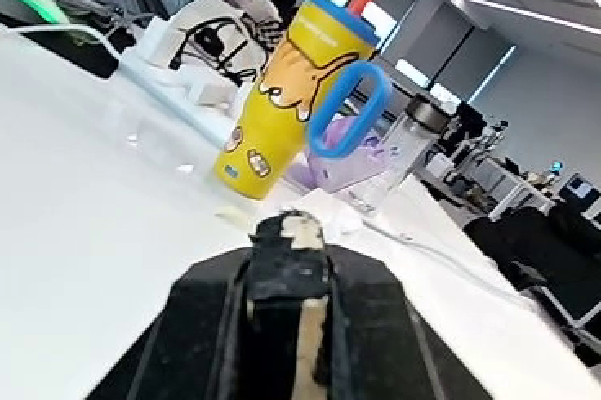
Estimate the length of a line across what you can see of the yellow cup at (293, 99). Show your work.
Real size ≈ 20.0 cm
Edge pixels: (238, 190), (347, 13)
Size in pixels = √((347 − 238)² + (190 − 13)²) = 208 px
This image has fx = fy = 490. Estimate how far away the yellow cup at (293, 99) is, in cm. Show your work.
Depth = focal length × real size / size in pixels = 490 × 20.0 / 208 = 47.1 cm
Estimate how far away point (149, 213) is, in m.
0.376
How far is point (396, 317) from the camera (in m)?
0.069
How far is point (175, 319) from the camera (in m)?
0.070
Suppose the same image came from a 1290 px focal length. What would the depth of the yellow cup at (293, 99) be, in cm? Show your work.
Depth = focal length × real size / size in pixels = 1290 × 20.0 / 208 = 124.0 cm
